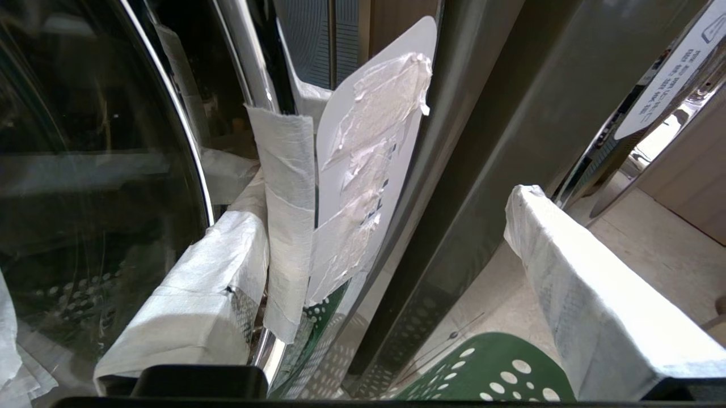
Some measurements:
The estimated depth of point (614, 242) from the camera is one hundred six centimetres.
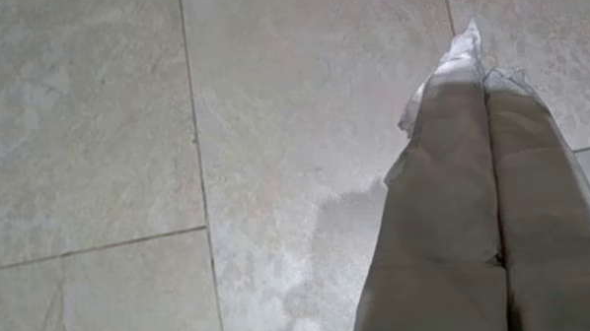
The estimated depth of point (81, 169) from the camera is eighty centimetres.
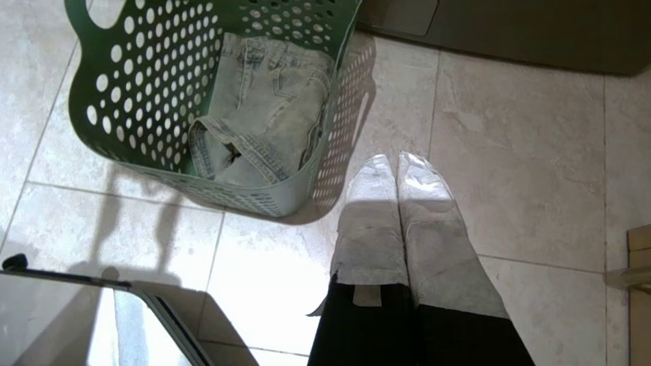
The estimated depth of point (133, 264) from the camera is seventy centimetres.
